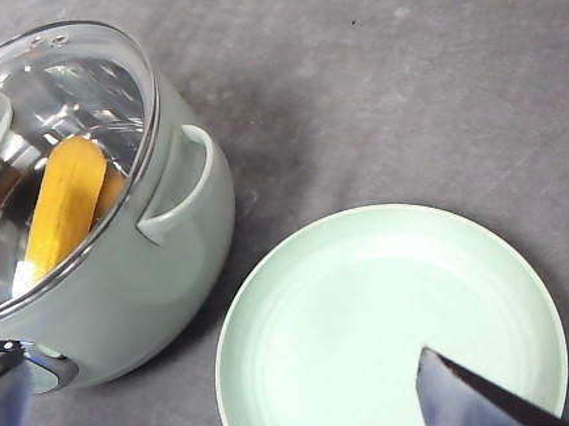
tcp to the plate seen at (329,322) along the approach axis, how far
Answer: The forward distance from the fingertips along the gripper's pointing direction to the plate seen at (329,322) is 0.230m.
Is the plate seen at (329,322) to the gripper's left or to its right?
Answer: With the gripper as reference, the plate seen at (329,322) sits to the right.
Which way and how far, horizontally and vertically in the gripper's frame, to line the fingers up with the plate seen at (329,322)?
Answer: To center the plate seen at (329,322) on the tool axis, the gripper moves 0.069m right and 0.115m down.
